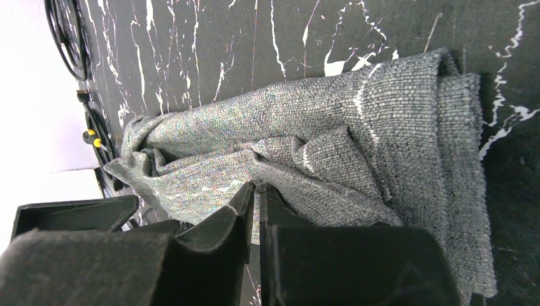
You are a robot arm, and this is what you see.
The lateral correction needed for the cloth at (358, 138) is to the right.
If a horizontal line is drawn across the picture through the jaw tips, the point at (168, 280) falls below it.
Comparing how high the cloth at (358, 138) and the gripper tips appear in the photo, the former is higher.
